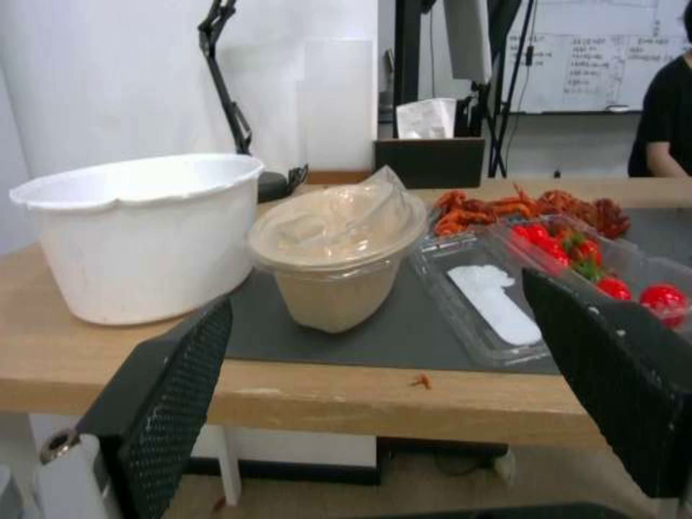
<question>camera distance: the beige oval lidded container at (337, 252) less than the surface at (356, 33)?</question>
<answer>yes</answer>
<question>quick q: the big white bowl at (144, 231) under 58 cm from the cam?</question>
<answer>yes</answer>
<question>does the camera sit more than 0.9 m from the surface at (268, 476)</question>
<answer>yes</answer>
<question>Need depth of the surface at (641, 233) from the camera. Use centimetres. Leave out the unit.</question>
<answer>49.6</answer>
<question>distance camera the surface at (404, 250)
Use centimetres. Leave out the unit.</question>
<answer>27.7</answer>
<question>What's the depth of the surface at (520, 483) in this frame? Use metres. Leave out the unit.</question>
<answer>1.129</answer>
